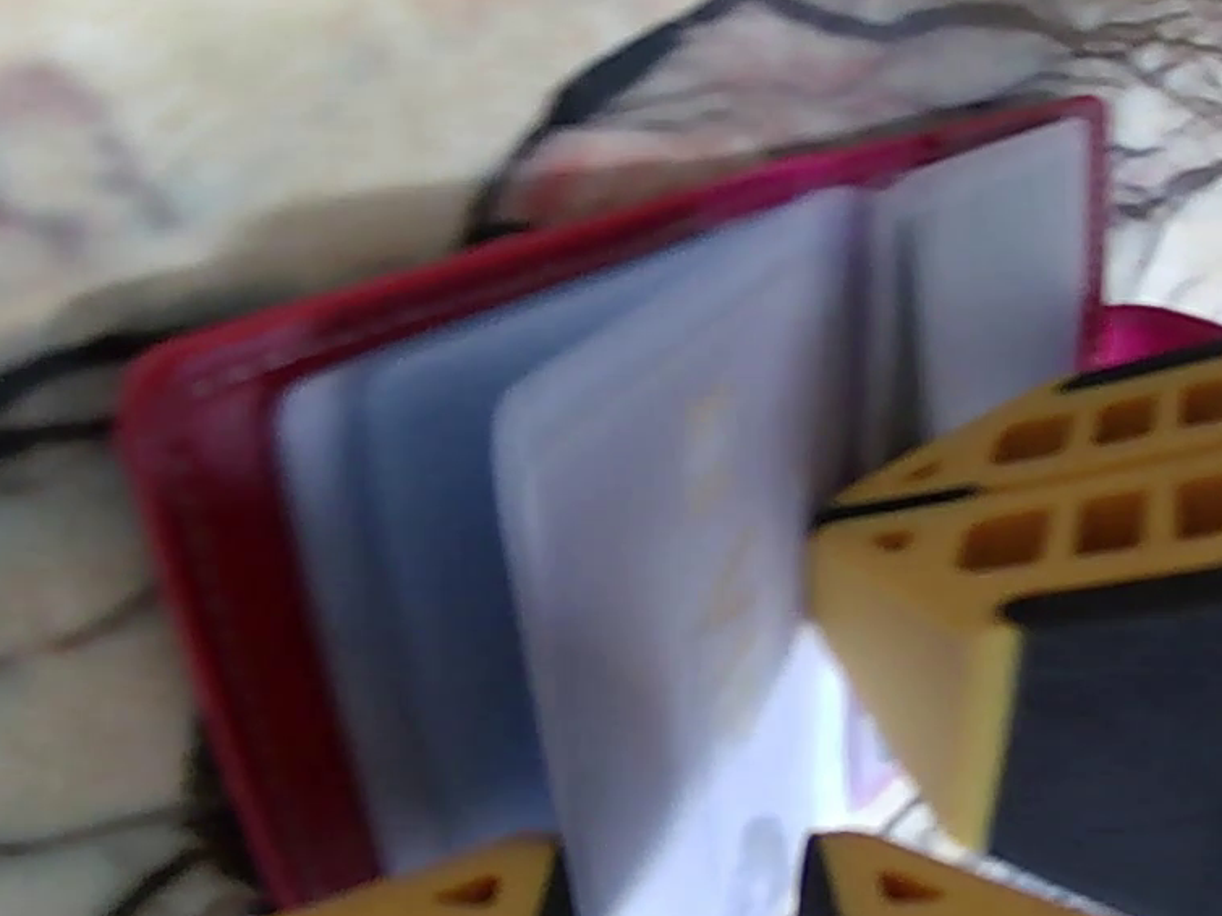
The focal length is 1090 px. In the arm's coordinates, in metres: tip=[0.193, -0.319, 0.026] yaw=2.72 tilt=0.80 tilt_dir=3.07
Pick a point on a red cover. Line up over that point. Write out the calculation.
Red cover: at (201, 397)
Where the gripper would land: (586, 804)
Error right in the picture ≈ -0.029 m
Error up in the picture ≈ 0.044 m
Picture right, in the arm's axes = (cos(yaw), sin(yaw)) = (cos(2.72), sin(2.72)) = (-0.912, 0.409)
Picture up, in the arm's axes = (-sin(yaw), cos(yaw)) = (-0.409, -0.912)
Move = error right × picture right + error up × picture up = -0.029 × (-0.912, 0.409) + 0.044 × (-0.409, -0.912) = (0.008, -0.052) m
New position = tip + move = (0.193, -0.319) + (0.008, -0.052) = (0.201, -0.371) m
Distance to move = √(0.008² + (-0.052)²) = 0.053 m
Lined up before moving (within 0.02 m)? 0.053 ≥ 0.02, so no
